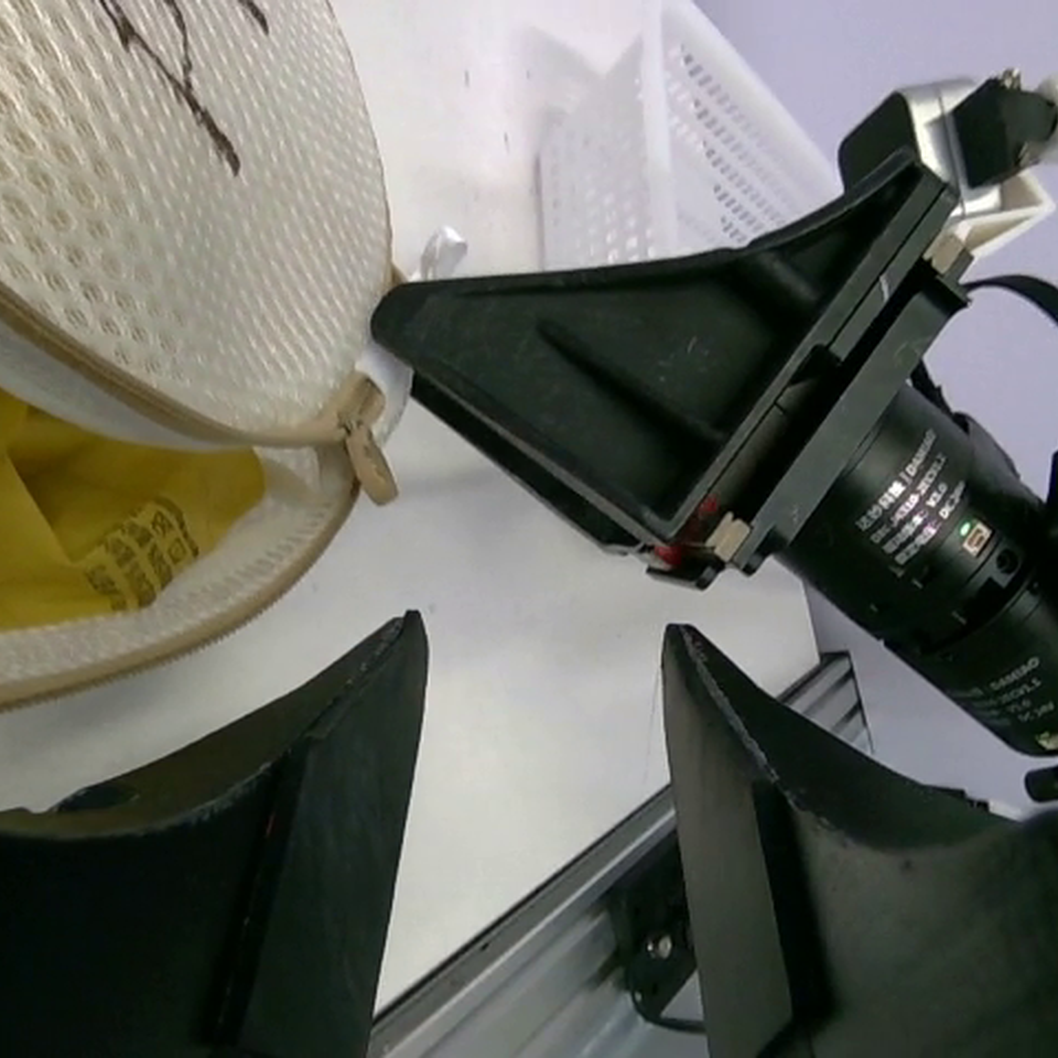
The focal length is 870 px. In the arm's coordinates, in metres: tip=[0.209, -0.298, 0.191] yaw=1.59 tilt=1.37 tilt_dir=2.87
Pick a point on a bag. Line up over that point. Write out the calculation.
Bag: at (131, 210)
Going straight down, the gripper lands at: (63, 709)
Offset right in the picture ≈ -0.072 m (as if seen from straight overhead; perspective puts the point's pixel right of the landing spot)
Offset up in the picture ≈ 0.052 m
Picture right, in the arm's axes = (cos(yaw), sin(yaw)) = (cos(1.59), sin(1.59)) = (-0.019, 1.000)
Picture up, in the arm's axes = (-sin(yaw), cos(yaw)) = (-1.000, -0.019)
Move = offset right * picture right + offset up * picture up = -0.072 * (-0.019, 1.000) + 0.052 * (-1.000, -0.019) = (-0.051, -0.073) m
New position = tip + move = (0.209, -0.298) + (-0.051, -0.073) = (0.158, -0.371) m
Distance to move = sqrt((-0.051)^2 + (-0.073)^2) = 0.089 m
Already lined up (within 0.02 m)? 0.089 >= 0.02, so no
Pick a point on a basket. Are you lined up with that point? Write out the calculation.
Basket: at (691, 100)
Going straight down, the gripper lands at: (63, 709)
Offset right in the picture ≈ 0.228 m
Offset up in the picture ≈ 0.364 m
Picture right, in the arm's axes = (cos(yaw), sin(yaw)) = (cos(1.59), sin(1.59)) = (-0.019, 1.000)
Picture up, in the arm's axes = (-sin(yaw), cos(yaw)) = (-1.000, -0.019)
Move = offset right * picture right + offset up * picture up = 0.228 * (-0.019, 1.000) + 0.364 * (-1.000, -0.019) = (-0.368, 0.221) m
New position = tip + move = (0.209, -0.298) + (-0.368, 0.221) = (-0.159, -0.077) m
Distance to move = sqrt((-0.368)^2 + 0.221^2) = 0.429 m
Lined up (within 0.02 m)? 0.429 >= 0.02, so no
